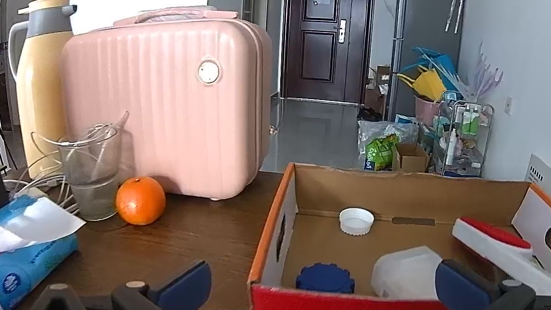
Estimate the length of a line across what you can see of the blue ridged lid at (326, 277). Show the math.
True size ≈ 5.2 cm
Edge pixels: (297, 275), (354, 279)
Size in pixels = sqrt((354 - 297)^2 + (279 - 275)^2) = 57 px
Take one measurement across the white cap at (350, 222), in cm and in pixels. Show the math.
True size ≈ 4.1 cm
Edge pixels: (339, 222), (373, 222)
Size in pixels = 373 - 339 = 34 px
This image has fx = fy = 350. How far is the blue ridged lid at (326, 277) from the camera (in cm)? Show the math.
Depth = focal length * true size / size in pixels = 350 * 5.2 / 57 = 31.9 cm
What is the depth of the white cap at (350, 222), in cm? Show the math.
Depth = focal length * true size / size in pixels = 350 * 4.1 / 34 = 42.2 cm
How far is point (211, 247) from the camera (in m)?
0.370
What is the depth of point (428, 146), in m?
2.318
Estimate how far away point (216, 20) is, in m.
0.379
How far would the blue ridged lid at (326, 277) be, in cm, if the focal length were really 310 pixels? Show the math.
Depth = focal length * true size / size in pixels = 310 * 5.2 / 57 = 28.3 cm
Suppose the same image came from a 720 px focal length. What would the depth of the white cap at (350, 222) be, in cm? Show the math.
Depth = focal length * true size / size in pixels = 720 * 4.1 / 34 = 86.8 cm
